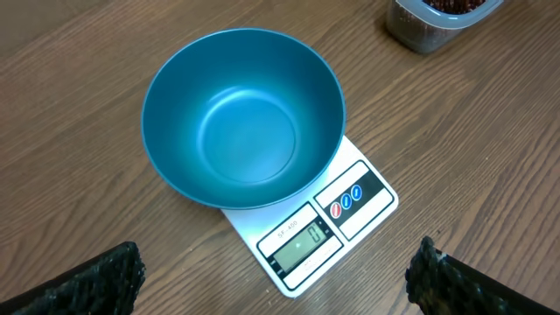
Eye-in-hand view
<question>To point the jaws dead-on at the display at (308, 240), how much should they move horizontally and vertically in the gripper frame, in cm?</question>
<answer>2.7 to the right, 12.0 down</answer>
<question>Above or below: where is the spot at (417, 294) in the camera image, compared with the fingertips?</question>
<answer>Below.</answer>
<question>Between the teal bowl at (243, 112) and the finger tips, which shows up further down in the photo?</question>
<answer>The finger tips.</answer>
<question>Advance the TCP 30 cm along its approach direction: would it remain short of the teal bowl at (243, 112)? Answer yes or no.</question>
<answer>No.</answer>
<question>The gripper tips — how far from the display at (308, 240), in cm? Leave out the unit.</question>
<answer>18.8</answer>
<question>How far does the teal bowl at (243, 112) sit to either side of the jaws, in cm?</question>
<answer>4.0 to the left</answer>
